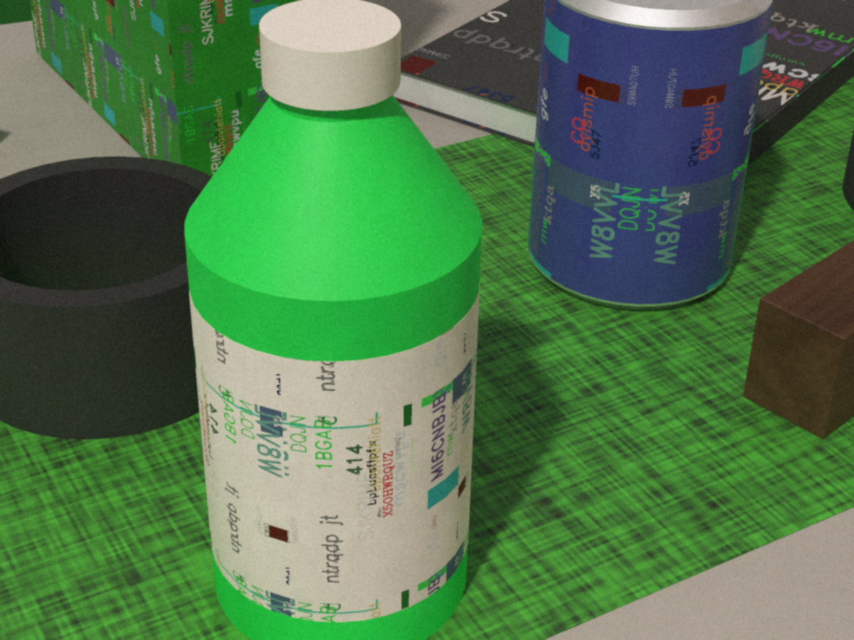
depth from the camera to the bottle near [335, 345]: 31.1 centimetres.
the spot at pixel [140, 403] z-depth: 43.6 centimetres.
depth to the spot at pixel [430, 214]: 31.5 centimetres.
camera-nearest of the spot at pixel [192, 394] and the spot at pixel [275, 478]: The spot at pixel [275, 478].
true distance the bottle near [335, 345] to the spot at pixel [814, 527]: 17.4 centimetres.
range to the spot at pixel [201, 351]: 33.5 centimetres.
